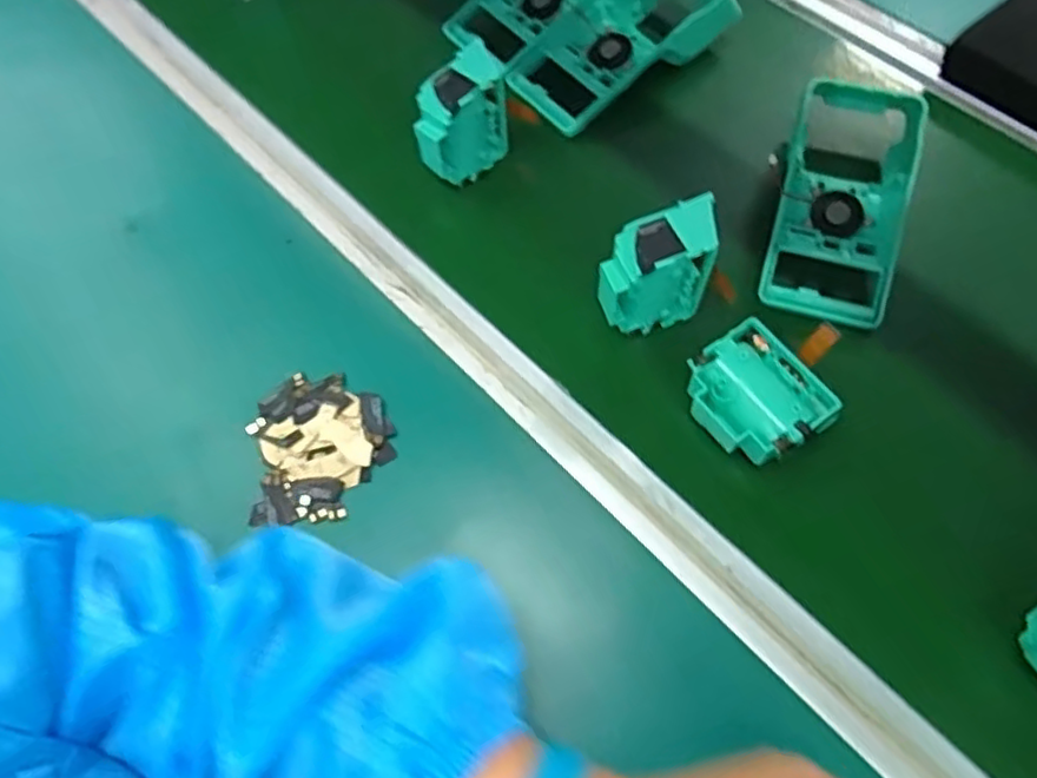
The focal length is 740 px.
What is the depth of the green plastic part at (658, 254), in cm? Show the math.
Endpoints: (710, 192), (610, 326)
Actual size ≈ 10.5 cm
Size in pixels = √((710 − 610)² + (326 − 192)²) = 167 px
Distance = focal length × actual size ÷ size in pixels = 740 × 10.5 ÷ 167 = 46.5 cm
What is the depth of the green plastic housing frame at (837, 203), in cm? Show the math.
Endpoints: (870, 86), (818, 319)
Actual size ≈ 16.3 cm
Size in pixels = √((870 − 818)² + (319 − 86)²) = 239 px
Distance = focal length × actual size ÷ size in pixels = 740 × 16.3 ÷ 239 = 50.5 cm
